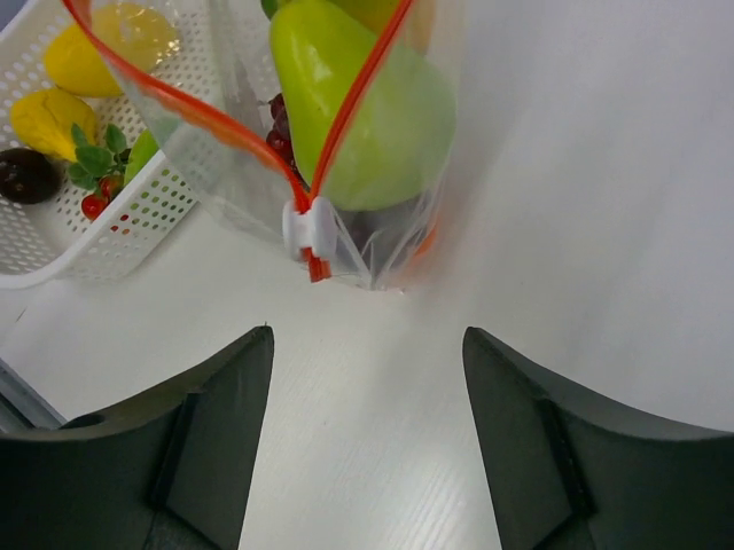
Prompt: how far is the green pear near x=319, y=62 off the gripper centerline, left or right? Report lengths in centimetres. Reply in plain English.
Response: The arm's lateral step to align the jaws with the green pear near x=319, y=62 is 1.8 centimetres to the left.

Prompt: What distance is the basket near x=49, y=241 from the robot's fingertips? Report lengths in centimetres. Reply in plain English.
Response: The basket near x=49, y=241 sits 42.0 centimetres from the gripper's fingertips.

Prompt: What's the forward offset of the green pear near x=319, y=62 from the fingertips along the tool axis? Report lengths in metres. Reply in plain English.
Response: Along the tool axis, the green pear near x=319, y=62 sits beyond the tool tip by 0.091 metres.

